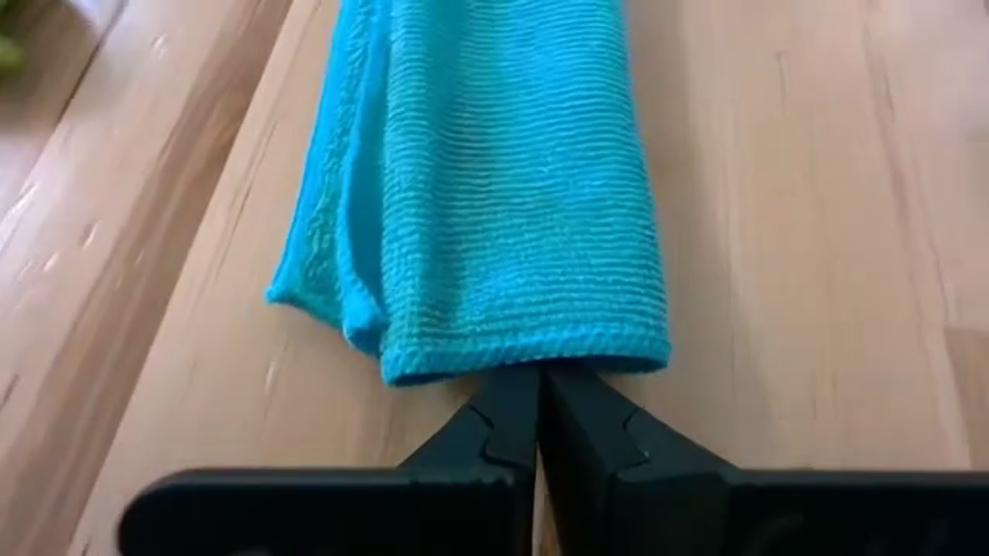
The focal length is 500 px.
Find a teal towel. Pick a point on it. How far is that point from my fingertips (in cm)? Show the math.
Where the fingertips would meet: pixel (544, 370), depth: about 11.0 cm
Teal towel: pixel (472, 255), depth: about 9.5 cm
Forward = object depth - fingertip depth = 9.5 - 11.0 = -1.5 cm
Right of the fingertips: about -1.5 cm
Down from the fingertips: about -2.4 cm
Distance = sqrt(forward^2 + right^2 + down^2) = sqrt((-1.5)^2 + (-1.5)^2 + (-2.4)^2) = 3.2 cm
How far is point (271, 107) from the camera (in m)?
0.119
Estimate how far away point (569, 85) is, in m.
0.108
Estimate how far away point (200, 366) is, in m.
0.097
